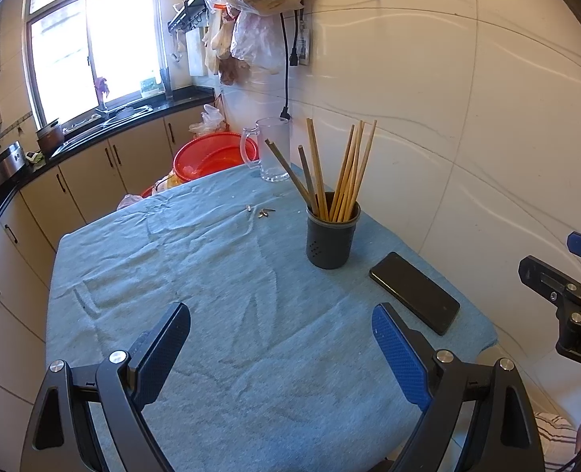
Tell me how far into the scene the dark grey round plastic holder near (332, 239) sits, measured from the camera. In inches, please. Somewhere near 14.0 inches.
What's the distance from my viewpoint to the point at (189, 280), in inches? The depth is 14.9 inches.
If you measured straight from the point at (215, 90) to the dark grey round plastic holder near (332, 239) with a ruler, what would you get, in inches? Estimated: 53.5 inches.
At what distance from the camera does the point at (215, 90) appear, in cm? It's roughly 124.9 centimeters from the lens.
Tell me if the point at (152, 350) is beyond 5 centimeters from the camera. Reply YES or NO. YES
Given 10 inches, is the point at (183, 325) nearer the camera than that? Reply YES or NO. YES
